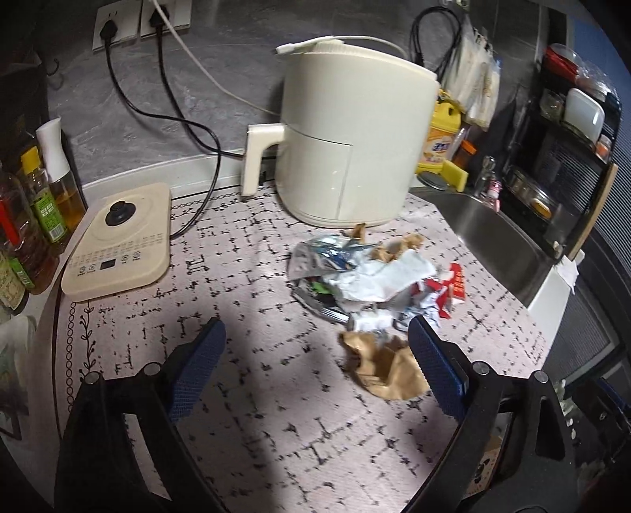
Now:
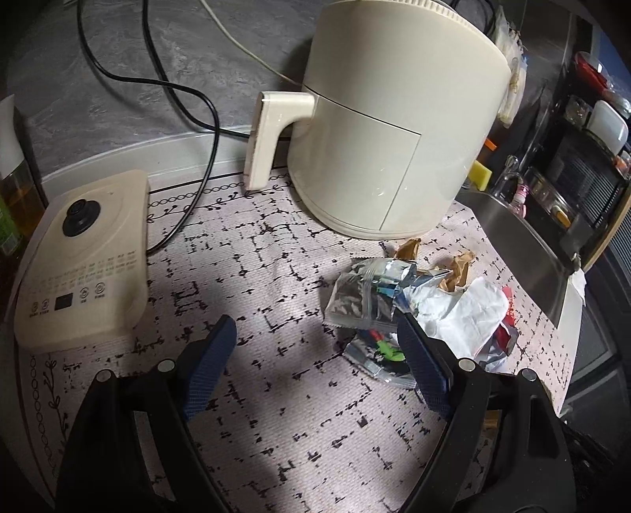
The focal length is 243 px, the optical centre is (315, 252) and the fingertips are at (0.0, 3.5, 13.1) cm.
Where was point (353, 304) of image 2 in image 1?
[303, 263]
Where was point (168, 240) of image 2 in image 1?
[185, 229]
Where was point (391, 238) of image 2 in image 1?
[349, 227]
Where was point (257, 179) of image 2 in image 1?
[248, 188]
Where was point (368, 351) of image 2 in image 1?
[308, 290]
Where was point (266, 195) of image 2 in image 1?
[257, 200]
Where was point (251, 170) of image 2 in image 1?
[244, 182]
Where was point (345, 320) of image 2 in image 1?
[297, 274]
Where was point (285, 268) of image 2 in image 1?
[264, 246]
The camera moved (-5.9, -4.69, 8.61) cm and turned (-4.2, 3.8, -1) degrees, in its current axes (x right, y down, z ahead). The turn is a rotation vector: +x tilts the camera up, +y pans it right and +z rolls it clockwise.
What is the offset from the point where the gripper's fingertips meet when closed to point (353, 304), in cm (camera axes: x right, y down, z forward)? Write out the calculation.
Match in image 1: (303, 263)
Lens distortion: small
Without the rotation = (303, 263) rotated by (4.2, -3.8, 1) degrees = (287, 245)
Disparity in x = 287 - 353 = -66 px
Pixels from centre = 287 - 315 = -28 px
Depth = (focal length * move right - pixels from centre * move ahead) / disparity = (243 * (-5.9) - (-28) * 8.61) / (-66) = (-1433.7 - (-241.08)) / (-66) = -1192.62 / (-66) = 18.1 cm
Right of the camera ≈ 2.9 cm
Down from the camera ≈ 4.0 cm
Offset = (right, down, depth) - fingertips = (2.9, 4.0, 18.1) - (0.0, 3.5, 13.1) = (2.9, 0.5, 5.0) cm
Would the fingertips close on that exact spot? no
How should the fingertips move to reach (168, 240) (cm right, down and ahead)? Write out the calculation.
Match in image 1: (185, 229)
Lens distortion: too large to triangulate
Depth by eye ≈ 20.7 cm
Right of the camera ≈ -14.4 cm
Down from the camera ≈ -1.2 cm
Offset = (right, down, depth) - fingertips = (-14.4, -1.2, 20.7) - (0.0, 3.5, 13.1) = (-14.4, -4.7, 7.6) cm
Would the fingertips close on that exact spot? no
